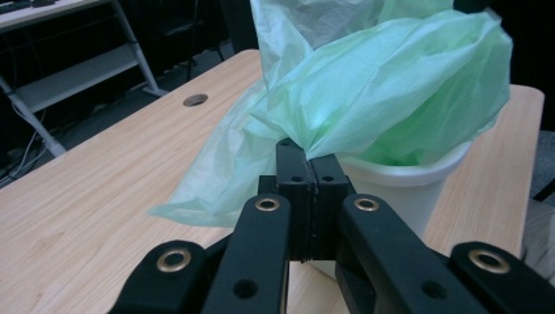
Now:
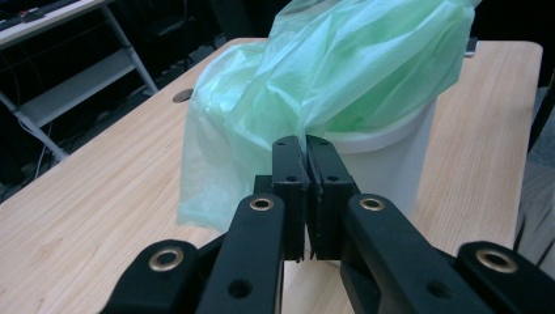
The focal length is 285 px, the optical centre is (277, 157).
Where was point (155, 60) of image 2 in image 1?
[158, 59]
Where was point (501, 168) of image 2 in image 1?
[505, 205]
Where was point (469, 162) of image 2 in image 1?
[474, 197]
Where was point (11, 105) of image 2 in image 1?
[6, 87]
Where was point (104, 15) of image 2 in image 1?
[113, 9]
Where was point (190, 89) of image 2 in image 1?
[202, 95]
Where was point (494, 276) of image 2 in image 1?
on the gripper
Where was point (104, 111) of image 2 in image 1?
[100, 104]
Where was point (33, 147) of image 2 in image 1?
[23, 131]
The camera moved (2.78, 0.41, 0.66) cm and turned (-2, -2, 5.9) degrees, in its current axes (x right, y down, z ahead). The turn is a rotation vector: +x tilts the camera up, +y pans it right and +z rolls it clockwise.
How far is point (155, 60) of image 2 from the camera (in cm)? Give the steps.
Same point in image 1: (158, 59)
Lens distortion: small
Without the rotation = (158, 59) rotated by (2, 2, -5.9) degrees = (158, 62)
Parallax in x = 158 − 155 = 3 px, too small to triangulate
Depth ≈ 221.0 cm
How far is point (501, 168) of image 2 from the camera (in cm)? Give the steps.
Same point in image 1: (505, 205)
Lens distortion: small
Without the rotation = (505, 205) rotated by (2, 2, -5.9) degrees = (524, 171)
Parallax in x = 524 − 501 = 23 px
Pixels from centre = 524 − 277 = 247 px
Depth = (focal length × move right − pixels from centre × move ahead) / parallax = (285 × 2.78 − 247 × 0.66) / 23 = (792.3 − 163.02) / 23 = 629.28 / 23 = 27.4 cm
